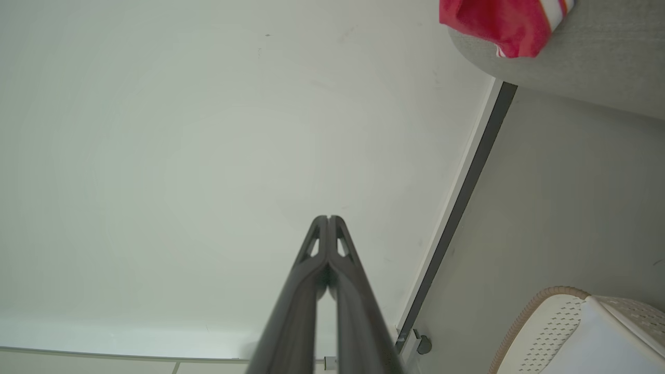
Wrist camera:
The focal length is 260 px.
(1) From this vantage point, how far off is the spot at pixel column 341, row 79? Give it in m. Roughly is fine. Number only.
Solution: 0.56
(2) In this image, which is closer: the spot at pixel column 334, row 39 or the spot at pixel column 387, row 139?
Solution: spot at pixel column 334, row 39
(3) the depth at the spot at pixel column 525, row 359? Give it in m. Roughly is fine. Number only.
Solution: 0.43
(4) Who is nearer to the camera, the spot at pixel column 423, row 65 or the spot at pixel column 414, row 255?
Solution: spot at pixel column 423, row 65
